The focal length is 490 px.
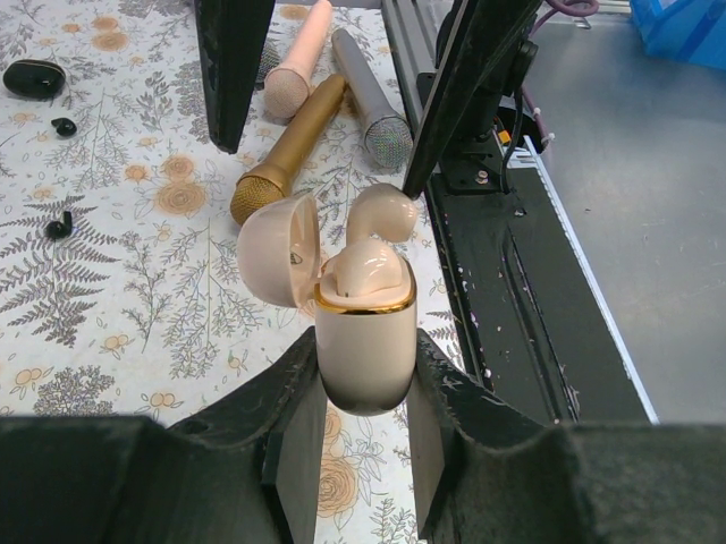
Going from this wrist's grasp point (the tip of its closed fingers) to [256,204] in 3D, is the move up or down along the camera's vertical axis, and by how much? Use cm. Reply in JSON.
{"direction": "up", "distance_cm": 7.7}

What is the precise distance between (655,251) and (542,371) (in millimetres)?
199

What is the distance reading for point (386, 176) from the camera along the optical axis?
1.646ft

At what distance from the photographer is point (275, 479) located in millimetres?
69

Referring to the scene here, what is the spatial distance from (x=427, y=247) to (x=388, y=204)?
1.063 feet

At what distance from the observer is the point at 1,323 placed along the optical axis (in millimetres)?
370

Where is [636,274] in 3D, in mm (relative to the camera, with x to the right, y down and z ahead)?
(261, 3, 456)

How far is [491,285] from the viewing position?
1.422 ft

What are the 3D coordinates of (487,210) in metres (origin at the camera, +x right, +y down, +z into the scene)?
(0.124, -0.062, 0.485)

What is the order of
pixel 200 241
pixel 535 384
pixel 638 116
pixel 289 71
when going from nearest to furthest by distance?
pixel 535 384, pixel 200 241, pixel 289 71, pixel 638 116

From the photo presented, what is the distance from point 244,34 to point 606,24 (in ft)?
2.648

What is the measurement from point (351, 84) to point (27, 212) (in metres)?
0.343

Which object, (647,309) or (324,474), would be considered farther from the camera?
(647,309)

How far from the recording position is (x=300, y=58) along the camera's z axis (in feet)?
1.801

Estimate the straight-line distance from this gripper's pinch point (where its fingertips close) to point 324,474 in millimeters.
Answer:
216

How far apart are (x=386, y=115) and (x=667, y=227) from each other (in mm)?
314

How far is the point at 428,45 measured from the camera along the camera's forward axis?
655 mm

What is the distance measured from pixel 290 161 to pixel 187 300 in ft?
0.516

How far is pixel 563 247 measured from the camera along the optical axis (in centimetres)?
46.4

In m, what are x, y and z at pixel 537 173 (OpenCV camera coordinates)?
(0.188, -0.106, 0.523)

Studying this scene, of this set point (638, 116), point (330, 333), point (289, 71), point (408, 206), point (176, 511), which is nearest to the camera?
point (176, 511)

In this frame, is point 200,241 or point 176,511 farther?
point 200,241

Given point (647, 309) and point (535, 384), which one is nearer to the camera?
point (535, 384)

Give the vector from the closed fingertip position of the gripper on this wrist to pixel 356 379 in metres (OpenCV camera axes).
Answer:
(-0.002, 0.002, -0.049)

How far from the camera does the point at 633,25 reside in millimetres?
751

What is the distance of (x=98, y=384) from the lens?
349mm

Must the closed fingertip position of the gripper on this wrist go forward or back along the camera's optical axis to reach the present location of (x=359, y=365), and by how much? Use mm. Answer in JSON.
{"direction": "back", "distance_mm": 50}
